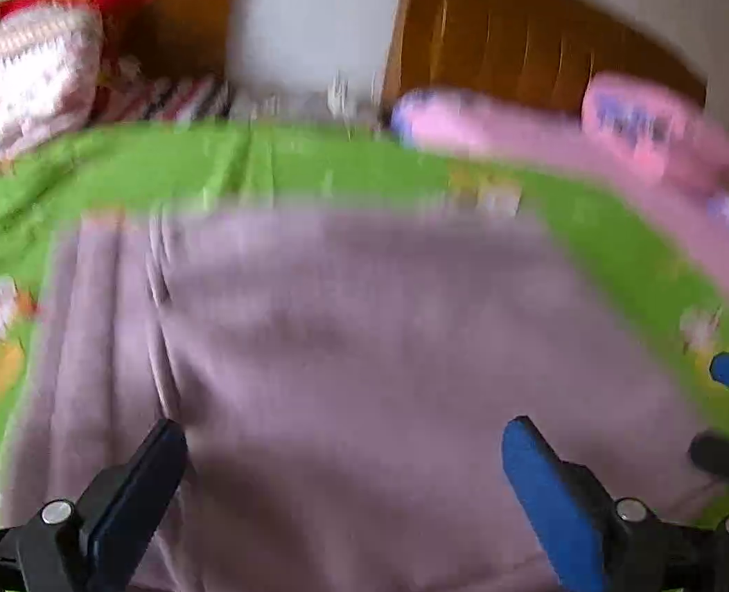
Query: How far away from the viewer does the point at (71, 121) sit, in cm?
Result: about 76.9 cm
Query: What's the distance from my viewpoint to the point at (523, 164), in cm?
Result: about 58.8 cm
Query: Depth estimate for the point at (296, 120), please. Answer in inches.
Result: about 47.5 in
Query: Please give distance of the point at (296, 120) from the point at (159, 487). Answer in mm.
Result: about 1271 mm
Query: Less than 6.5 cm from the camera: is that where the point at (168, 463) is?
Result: no
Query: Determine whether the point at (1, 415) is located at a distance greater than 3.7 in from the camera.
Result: yes
